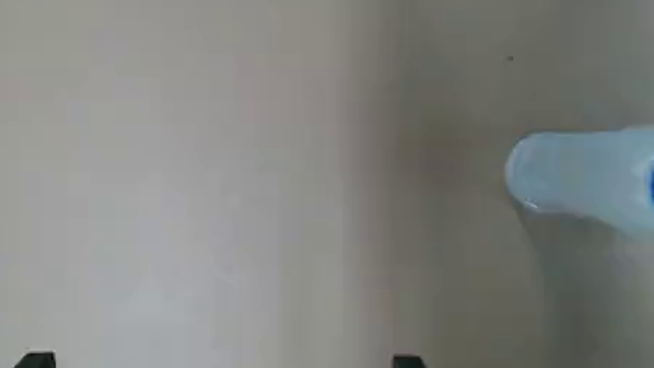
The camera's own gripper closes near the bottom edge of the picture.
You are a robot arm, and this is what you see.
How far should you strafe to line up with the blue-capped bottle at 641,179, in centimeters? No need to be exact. right by 28 cm
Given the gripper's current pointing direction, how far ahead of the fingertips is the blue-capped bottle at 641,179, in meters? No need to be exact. ~0.26 m
